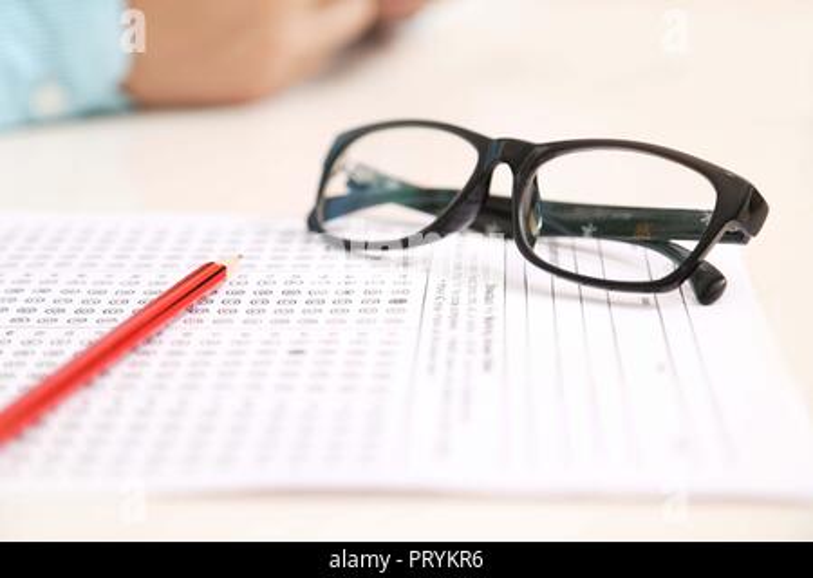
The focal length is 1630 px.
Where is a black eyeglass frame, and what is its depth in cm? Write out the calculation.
Position in the image: (524, 167)
Opposite edges: (322, 174), (759, 228)
Apparent span = √((759 − 322)² + (228 − 174)²) = 440 px
Real span ≈ 12.6 cm
Depth = focal length × real span / apparent span = 1630 × 12.6 / 440 = 46.7 cm
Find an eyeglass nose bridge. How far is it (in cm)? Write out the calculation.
Position in the image: (508, 154)
Opposite edges: (486, 159), (535, 145)
Apparent span = √((535 − 486)² + (159 − 145)²) = 51 px
Real span ≈ 1.5 cm
Depth = focal length × real span / apparent span = 1630 × 1.5 / 51 = 47.9 cm
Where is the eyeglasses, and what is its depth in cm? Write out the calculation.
Position in the image: (546, 201)
Opposite edges: (322, 176), (759, 226)
Apparent span = √((759 − 322)² + (226 − 176)²) = 440 px
Real span ≈ 13.7 cm
Depth = focal length × real span / apparent span = 1630 × 13.7 / 440 = 50.8 cm
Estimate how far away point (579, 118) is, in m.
0.640
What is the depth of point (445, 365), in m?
0.423
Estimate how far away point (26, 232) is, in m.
0.517
